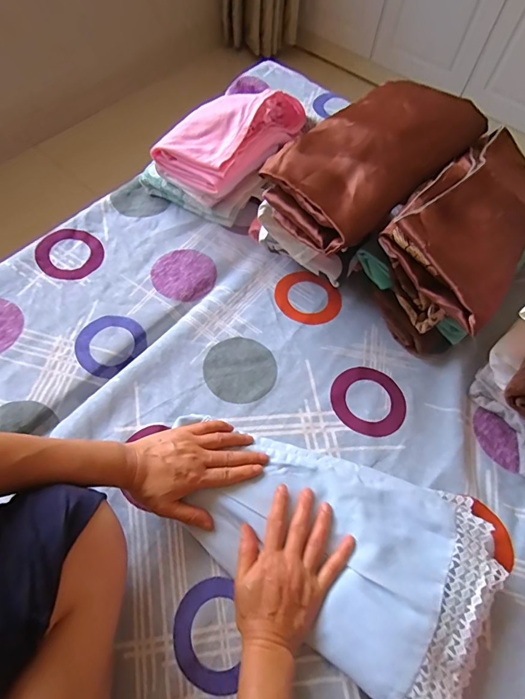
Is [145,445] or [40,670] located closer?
[40,670]

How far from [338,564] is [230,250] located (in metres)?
0.44

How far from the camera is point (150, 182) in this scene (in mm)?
645

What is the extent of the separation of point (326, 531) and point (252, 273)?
35.7 centimetres

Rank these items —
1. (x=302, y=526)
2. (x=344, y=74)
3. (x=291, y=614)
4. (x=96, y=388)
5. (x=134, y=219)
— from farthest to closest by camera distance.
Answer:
(x=344, y=74) > (x=134, y=219) > (x=96, y=388) > (x=302, y=526) > (x=291, y=614)

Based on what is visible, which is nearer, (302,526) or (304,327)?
(302,526)

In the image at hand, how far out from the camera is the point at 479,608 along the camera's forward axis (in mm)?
390

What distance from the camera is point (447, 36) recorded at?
47.98 inches

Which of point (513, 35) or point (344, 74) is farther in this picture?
point (344, 74)

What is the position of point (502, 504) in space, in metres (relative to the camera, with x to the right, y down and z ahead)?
(0.275, 0.177, 0.463)

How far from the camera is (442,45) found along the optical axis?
4.051 ft

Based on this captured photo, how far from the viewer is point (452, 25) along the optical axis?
3.928 ft

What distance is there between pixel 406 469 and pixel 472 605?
5.53 inches

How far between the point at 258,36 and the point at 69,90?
0.70 m

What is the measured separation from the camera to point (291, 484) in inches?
17.78

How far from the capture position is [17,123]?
1.22m

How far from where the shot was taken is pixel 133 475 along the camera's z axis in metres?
0.40

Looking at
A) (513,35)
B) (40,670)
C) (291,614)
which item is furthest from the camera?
(513,35)

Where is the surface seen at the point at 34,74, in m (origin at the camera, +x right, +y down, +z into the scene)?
(-0.657, -0.793, 1.163)

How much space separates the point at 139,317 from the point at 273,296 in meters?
0.19

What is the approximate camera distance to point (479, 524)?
1.397ft

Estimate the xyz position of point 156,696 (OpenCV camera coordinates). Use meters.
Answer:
(-0.096, 0.317, 0.368)

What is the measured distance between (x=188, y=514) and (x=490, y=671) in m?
0.33
